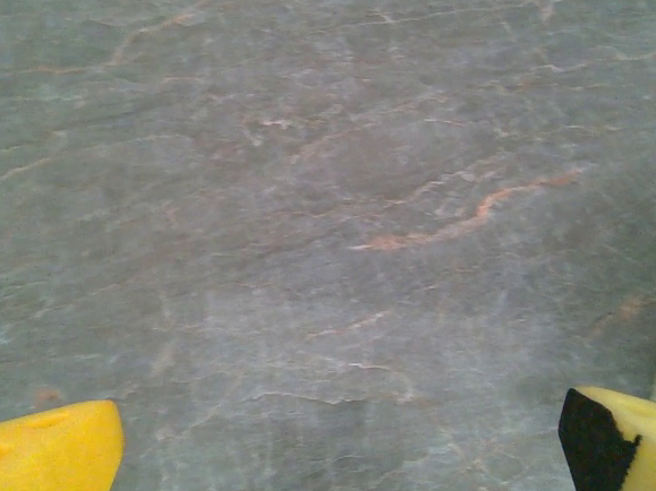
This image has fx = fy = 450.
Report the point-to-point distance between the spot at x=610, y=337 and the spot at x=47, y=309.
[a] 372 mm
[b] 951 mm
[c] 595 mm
[a]
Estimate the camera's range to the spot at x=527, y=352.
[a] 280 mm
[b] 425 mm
[a]
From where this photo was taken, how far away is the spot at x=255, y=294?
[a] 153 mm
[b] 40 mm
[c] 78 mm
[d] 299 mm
[d]
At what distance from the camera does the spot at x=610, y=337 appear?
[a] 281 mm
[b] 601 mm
[a]
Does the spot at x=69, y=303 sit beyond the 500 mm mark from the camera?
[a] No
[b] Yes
[a]
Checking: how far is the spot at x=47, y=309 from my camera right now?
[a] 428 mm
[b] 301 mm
[b]
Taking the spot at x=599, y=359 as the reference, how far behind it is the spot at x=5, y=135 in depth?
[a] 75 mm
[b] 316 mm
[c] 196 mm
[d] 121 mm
[a]
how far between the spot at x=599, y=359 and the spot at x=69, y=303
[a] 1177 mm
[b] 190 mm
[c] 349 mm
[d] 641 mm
[c]
